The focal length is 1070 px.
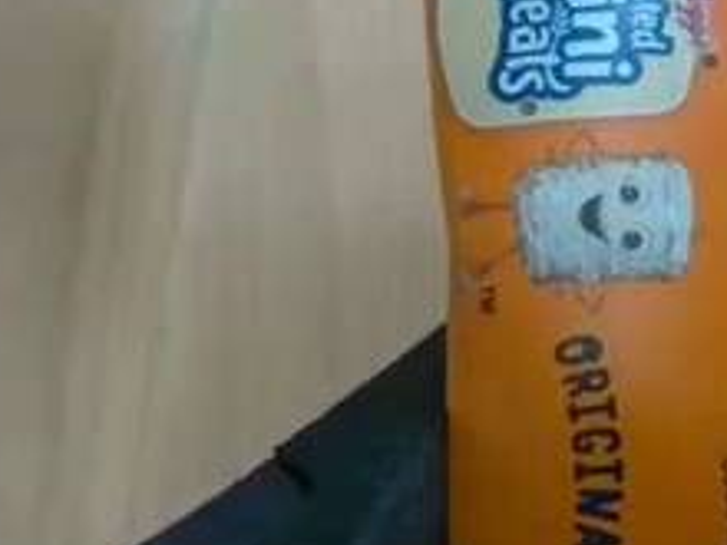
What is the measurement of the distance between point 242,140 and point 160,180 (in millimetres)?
156

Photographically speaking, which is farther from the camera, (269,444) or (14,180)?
(14,180)

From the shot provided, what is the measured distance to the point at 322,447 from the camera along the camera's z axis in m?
0.079

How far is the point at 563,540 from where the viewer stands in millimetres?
78

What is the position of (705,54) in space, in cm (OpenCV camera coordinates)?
(2.8, -1.8, 8.4)

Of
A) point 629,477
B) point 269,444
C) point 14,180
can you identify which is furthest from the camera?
point 14,180

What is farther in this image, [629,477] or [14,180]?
[14,180]

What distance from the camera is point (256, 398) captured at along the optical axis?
0.203m

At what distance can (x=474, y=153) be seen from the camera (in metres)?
0.086

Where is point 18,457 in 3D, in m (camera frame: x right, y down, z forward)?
(-0.096, 0.052, 0.342)

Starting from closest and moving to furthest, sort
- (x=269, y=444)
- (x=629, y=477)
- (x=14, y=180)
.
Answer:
(x=629, y=477) < (x=269, y=444) < (x=14, y=180)

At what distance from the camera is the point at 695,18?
0.280 feet

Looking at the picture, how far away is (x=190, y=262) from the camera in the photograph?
8.21 inches

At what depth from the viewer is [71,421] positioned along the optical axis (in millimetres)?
346

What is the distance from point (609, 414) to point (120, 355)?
0.939 feet

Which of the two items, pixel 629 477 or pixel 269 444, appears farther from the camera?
pixel 269 444

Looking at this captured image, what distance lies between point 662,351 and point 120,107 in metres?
0.313

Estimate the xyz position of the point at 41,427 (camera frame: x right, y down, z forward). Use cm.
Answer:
(-9.1, 4.4, 34.5)

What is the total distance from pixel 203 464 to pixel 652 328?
132 mm

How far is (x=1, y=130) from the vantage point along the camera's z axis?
366mm

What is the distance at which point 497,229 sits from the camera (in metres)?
0.084

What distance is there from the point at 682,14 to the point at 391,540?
0.048m
